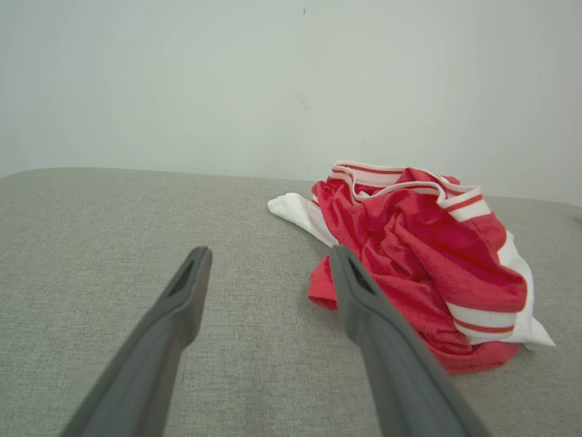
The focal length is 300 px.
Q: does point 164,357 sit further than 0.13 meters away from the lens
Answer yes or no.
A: no
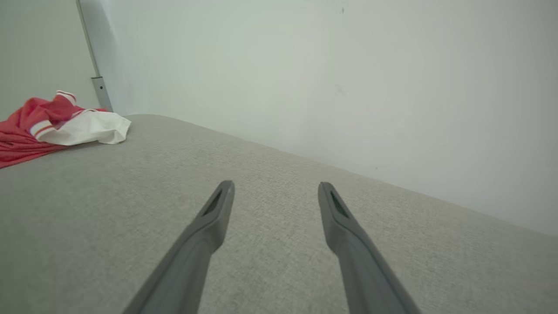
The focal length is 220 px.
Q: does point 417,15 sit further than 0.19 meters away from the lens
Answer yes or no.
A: yes
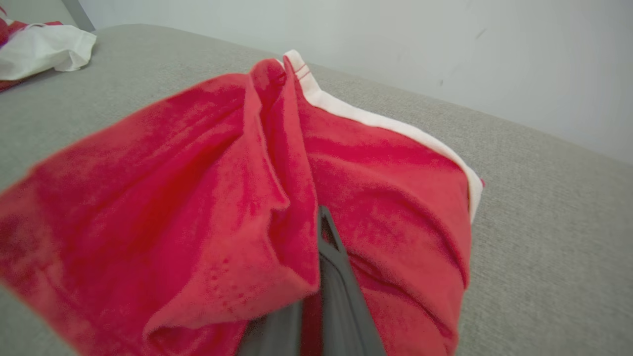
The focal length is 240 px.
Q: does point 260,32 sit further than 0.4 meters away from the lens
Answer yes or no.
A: yes
